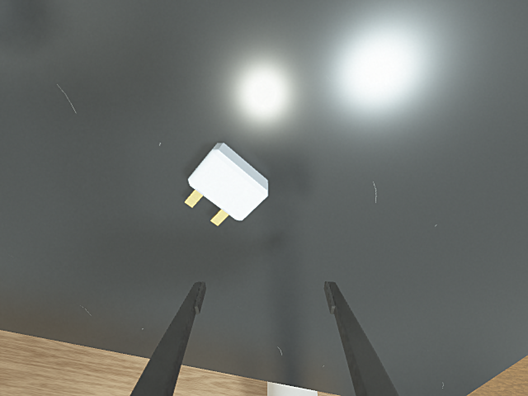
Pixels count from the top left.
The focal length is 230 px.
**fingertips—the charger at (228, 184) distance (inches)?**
2.5 inches

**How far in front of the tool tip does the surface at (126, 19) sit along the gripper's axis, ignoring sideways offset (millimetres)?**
61 millimetres

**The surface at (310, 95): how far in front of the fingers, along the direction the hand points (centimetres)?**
5.8 centimetres

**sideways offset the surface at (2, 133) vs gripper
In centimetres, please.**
17.4 centimetres to the left

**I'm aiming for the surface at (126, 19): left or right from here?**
left

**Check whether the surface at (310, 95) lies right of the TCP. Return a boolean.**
true

